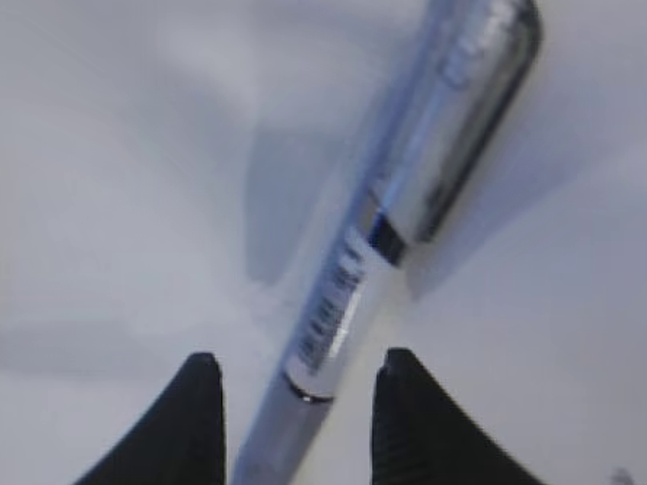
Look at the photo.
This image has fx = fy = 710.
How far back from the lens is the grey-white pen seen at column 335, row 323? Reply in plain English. The depth is 13.0 centimeters.
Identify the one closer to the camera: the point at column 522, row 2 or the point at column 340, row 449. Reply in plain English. Going with the point at column 522, row 2.
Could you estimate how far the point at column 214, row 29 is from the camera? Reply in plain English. Estimated at 12.0 centimeters.
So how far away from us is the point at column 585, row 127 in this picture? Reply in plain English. The camera is 12.3 centimeters from the point at column 585, row 127.
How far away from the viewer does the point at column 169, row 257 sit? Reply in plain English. Estimated at 13.9 centimeters.
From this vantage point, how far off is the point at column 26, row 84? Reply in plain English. Looks like 12.6 centimeters.
